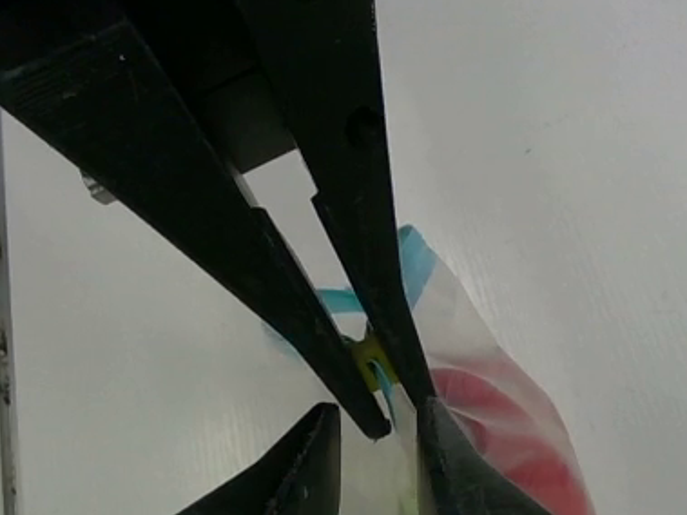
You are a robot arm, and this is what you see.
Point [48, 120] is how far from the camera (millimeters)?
about 114 millimeters

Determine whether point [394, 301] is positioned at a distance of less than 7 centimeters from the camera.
no

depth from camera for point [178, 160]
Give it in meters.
about 0.127 meters

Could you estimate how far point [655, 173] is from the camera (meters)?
about 0.409 meters

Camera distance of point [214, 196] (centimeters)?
about 13.5 centimeters

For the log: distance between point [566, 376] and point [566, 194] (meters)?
about 0.111 meters

